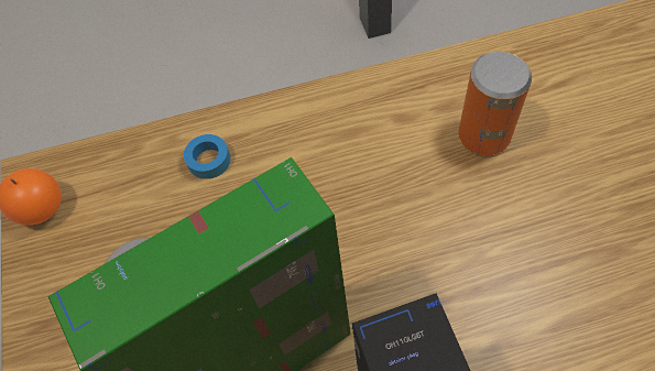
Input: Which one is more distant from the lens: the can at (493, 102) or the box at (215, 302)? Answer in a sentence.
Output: It's the can.
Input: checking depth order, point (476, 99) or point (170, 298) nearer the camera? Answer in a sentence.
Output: Point (170, 298) is the nearer one.
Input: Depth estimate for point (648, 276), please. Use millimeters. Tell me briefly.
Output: About 637 mm.
